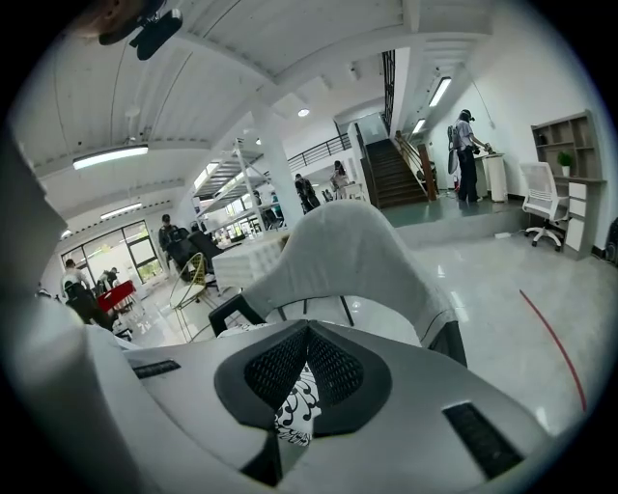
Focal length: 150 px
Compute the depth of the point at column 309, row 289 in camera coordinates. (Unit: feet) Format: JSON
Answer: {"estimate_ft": 1.4}
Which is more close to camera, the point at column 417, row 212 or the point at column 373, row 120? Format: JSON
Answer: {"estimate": "point at column 417, row 212"}
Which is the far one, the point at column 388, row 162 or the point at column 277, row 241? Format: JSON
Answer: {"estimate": "point at column 388, row 162"}
